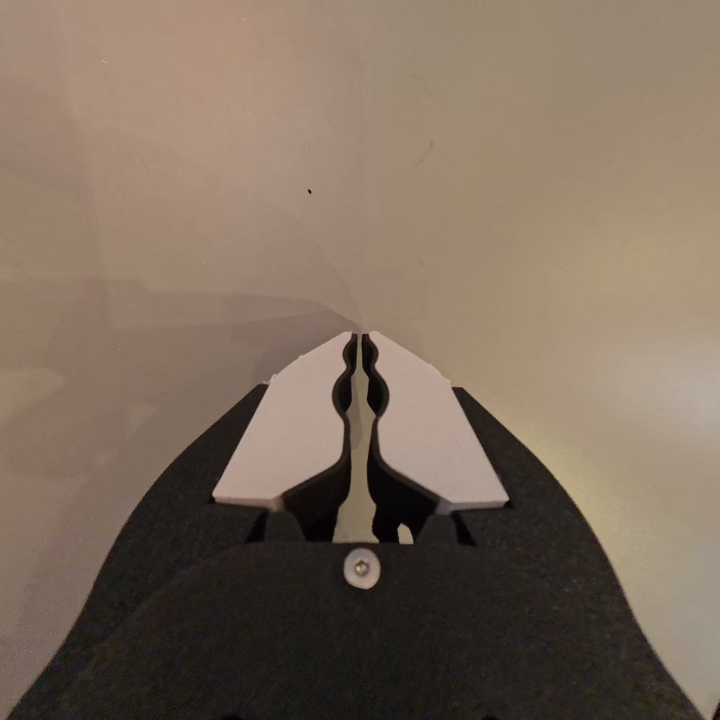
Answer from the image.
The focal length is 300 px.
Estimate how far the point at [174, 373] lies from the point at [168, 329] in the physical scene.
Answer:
0.019 metres.
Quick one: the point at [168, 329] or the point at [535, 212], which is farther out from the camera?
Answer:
The point at [535, 212].
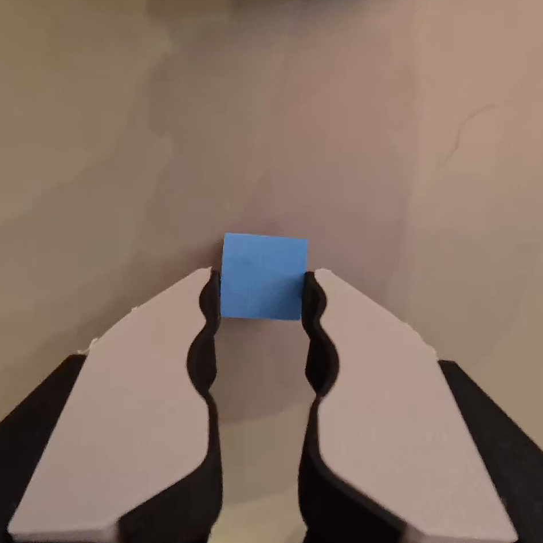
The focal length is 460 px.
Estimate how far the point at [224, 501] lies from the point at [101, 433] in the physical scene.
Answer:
0.136 metres.
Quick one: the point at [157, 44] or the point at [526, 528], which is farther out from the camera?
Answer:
The point at [157, 44].
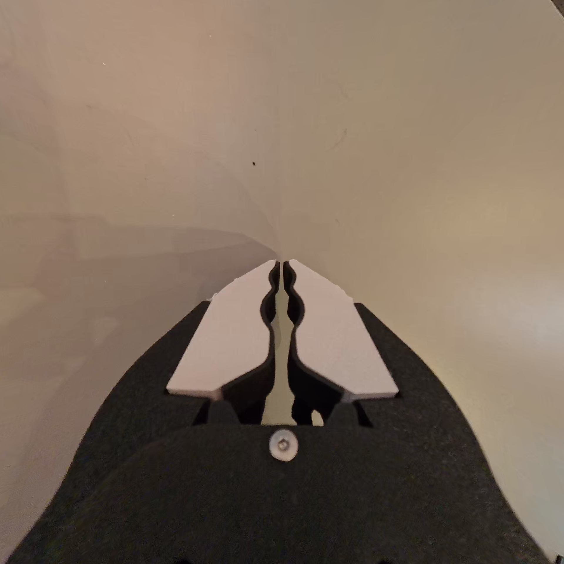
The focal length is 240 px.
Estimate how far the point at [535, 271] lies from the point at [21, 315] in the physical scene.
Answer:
0.364 metres.
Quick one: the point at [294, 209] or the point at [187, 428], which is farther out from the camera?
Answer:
The point at [294, 209].
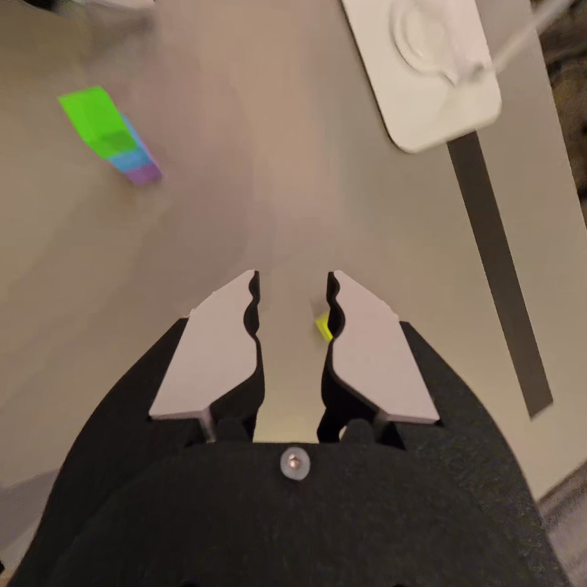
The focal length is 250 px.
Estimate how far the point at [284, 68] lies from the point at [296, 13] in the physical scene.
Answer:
0.056 metres.
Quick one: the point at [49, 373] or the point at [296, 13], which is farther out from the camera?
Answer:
The point at [296, 13].
